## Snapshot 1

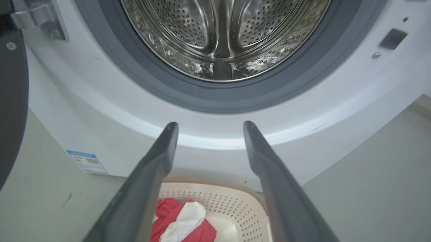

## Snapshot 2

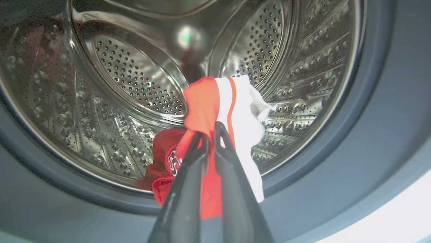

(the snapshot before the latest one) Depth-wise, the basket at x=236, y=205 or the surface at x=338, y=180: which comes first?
The basket at x=236, y=205.
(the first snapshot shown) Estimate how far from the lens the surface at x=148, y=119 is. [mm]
307 mm.
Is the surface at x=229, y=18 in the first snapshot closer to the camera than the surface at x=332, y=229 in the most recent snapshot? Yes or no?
No.
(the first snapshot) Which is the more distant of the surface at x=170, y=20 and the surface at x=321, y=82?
The surface at x=170, y=20.
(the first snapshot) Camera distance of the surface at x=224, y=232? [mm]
428 mm.
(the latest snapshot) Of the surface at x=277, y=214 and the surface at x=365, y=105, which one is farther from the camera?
The surface at x=277, y=214.
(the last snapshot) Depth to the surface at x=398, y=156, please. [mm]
110 mm.
